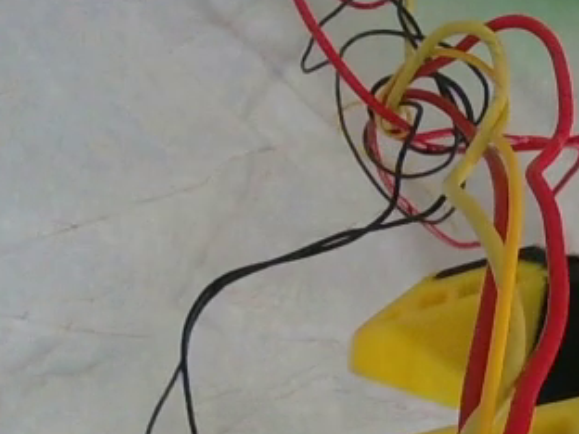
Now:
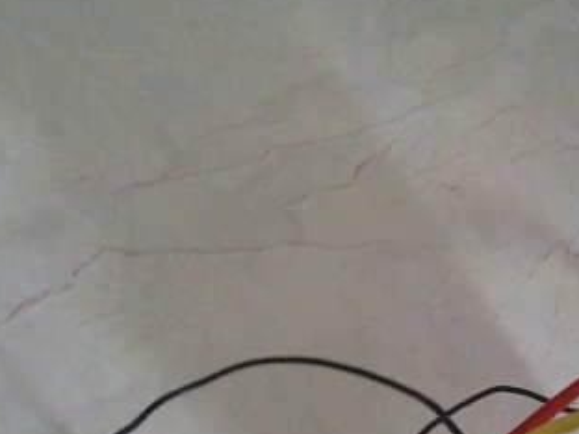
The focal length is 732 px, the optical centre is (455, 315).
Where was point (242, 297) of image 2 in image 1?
[463, 234]
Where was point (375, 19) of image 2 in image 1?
[544, 109]
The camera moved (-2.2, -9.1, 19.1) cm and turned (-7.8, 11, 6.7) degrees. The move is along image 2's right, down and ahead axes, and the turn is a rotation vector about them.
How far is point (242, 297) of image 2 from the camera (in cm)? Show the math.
Same point in image 1: (463, 234)
Lens distortion: small
Corrected for the turn = (463, 234) rotated by (7.8, -11, -6.7) degrees = (303, 136)
Parallax in y = 136 - 297 = -161 px
Pixels from centre = 136 - 315 = -179 px
Depth = (focal length * move down - pixels from centre * move ahead) / parallax = (732 * (-9.1) - (-179) * 19.1) / (-161) = (-6661.2 - (-3418.9)) / (-161) = -3242.3 / (-161) = 20.1 cm
